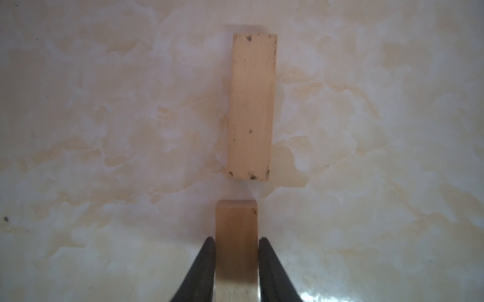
- Looking at this image, would you say the laid block at (251,104) sits more than 10 centimetres from the gripper's fingertips in a direct line?
= No
- The plain block at (236,222) is the goal: which vertical direction on screen gets the laid block at (251,104) there?
= down
